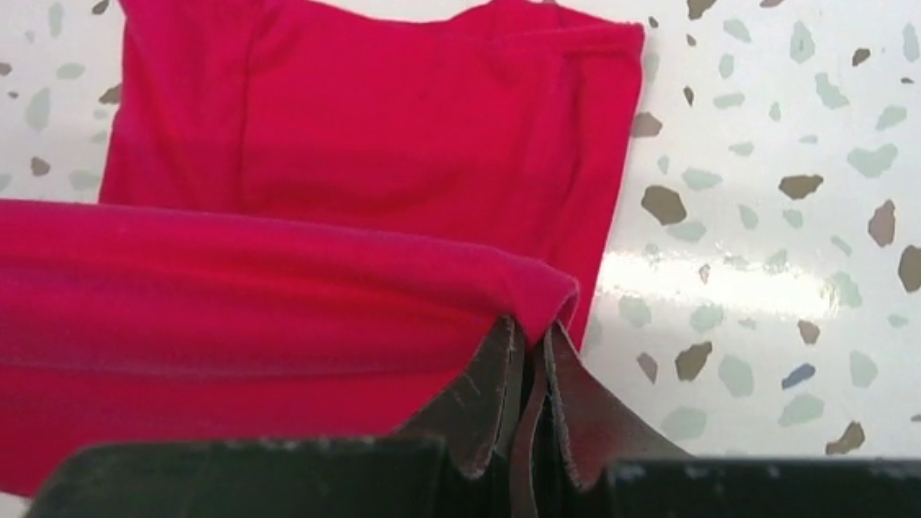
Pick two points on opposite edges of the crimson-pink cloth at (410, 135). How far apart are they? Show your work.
True span ≈ 24.1 cm
Edges: (124, 66), (617, 186)
Apparent span = √((617 - 124)² + (186 - 66)²) = 507 px
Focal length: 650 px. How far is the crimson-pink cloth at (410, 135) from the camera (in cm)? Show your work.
Depth = focal length · true span / apparent span = 650 · 24.1 / 507 = 30.9 cm
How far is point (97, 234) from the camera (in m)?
0.15
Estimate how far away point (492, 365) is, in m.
0.11
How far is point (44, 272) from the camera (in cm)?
14.9
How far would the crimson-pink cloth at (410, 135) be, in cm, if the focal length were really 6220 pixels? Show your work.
Depth = focal length · true span / apparent span = 6220 · 24.1 / 507 = 295.7 cm
